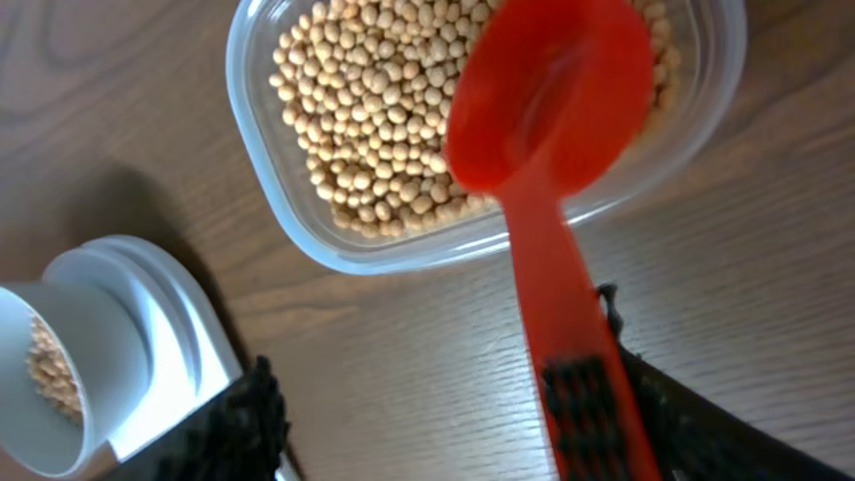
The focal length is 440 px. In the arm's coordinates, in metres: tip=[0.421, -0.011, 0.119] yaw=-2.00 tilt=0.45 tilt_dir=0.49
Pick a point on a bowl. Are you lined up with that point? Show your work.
Bowl: pixel (711, 31)
Where the gripper would land: (520, 269)
Offset right in the image ≈ 0.059 m
Offset up in the image ≈ 0.085 m
Image right, in the arm's axes = (cos(yaw), sin(yaw)) = (cos(-2.00), sin(-2.00)) = (-0.416, -0.909)
Image up, in the arm's axes = (-sin(yaw), cos(yaw)) = (0.909, -0.416)
Move = offset right × image right + offset up × image up = 0.059 × (-0.416, -0.909) + 0.085 × (0.909, -0.416) = (0.053, -0.089) m
Target = tip + move = (0.421, -0.011) + (0.053, -0.089) = (0.474, -0.100) m
Length of the move = √(0.053² + (-0.089)²) = 0.104 m
Lined up (within 0.02 m)? 0.104 ≥ 0.02, so no
